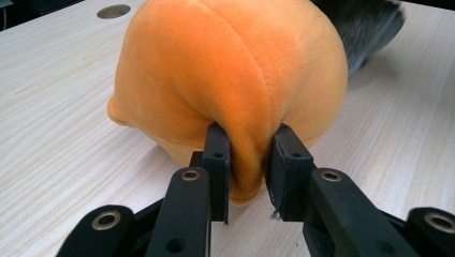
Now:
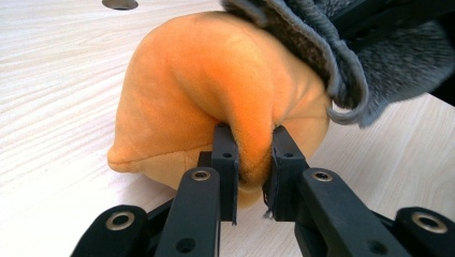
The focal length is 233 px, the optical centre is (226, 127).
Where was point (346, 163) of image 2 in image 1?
[374, 110]
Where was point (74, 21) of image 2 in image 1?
[75, 39]
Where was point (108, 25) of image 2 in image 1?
[106, 34]
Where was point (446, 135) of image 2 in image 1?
out of view
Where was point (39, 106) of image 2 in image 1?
[57, 122]
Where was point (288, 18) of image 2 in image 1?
moved
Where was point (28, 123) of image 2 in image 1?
[51, 139]
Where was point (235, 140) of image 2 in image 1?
moved
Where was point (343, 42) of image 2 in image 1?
moved
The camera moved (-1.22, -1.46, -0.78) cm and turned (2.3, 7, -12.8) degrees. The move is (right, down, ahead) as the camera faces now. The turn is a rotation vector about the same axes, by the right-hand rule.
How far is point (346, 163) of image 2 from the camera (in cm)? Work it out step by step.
Same point in image 1: (374, 110)
Lens distortion: small
Without the rotation = (374, 110) rotated by (-2.3, -7, 12.8) degrees = (336, 148)
Shift in y = 148 − 163 = -15 px
Pixels from centre = 148 − 127 = 21 px
Depth = (focal length × move down − pixels from centre × move ahead) / shift = (233 × (-1.46) − 21 × (-0.78)) / (-15) = (-340.18 − (-16.38)) / (-15) = -323.8 / (-15) = 21.6 cm
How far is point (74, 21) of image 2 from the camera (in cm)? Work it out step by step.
Same point in image 1: (75, 39)
Lens distortion: small
Without the rotation = (75, 39) rotated by (-2.3, -7, 12.8) degrees = (59, 6)
Shift in x = 59 − 74 = -15 px
Pixels from centre = 59 − 226 = -167 px
Depth = (focal length × move right − pixels from centre × move ahead) / shift = (233 × (-1.22) − (-167) × (-0.78)) / (-15) = (-284.26 − 130.26) / (-15) = -414.52 / (-15) = 27.6 cm
